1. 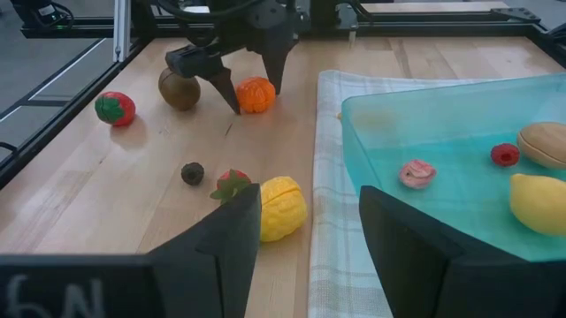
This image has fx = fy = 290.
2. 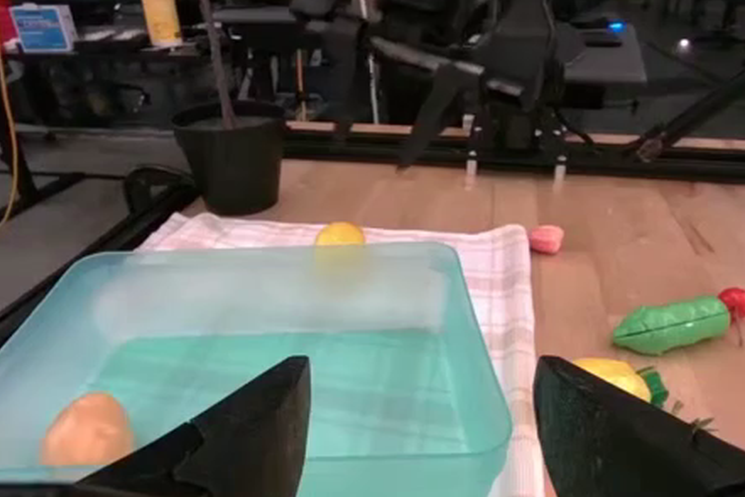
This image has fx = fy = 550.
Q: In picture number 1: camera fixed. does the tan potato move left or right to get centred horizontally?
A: left
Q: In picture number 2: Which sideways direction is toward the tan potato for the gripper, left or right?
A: left
